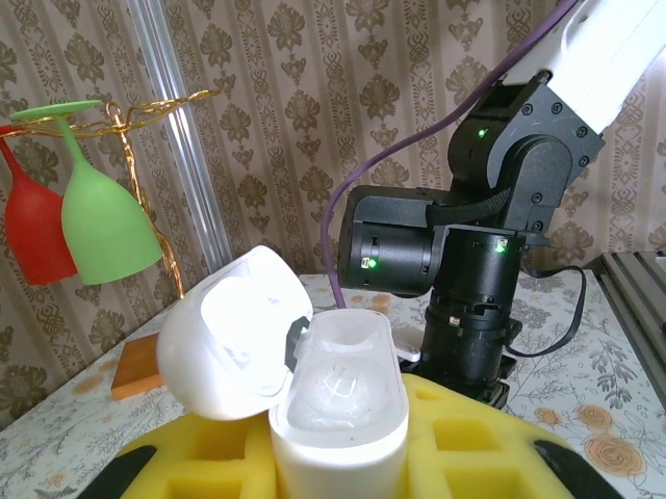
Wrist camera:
Query: How much farther off is the spot at (68,475) than the spot at (409,447)? Reply in plain English.
Result: Looks like 13.5 inches.
Query: Given the spot at (156,73) and the spot at (445,233), return the one farther from the camera. Reply in plain English.
Result: The more distant is the spot at (156,73).
Query: In terms of depth, which comes first from the camera: the spot at (544,260) or the spot at (271,221)? Reply in plain English.
Result: Should be the spot at (544,260).
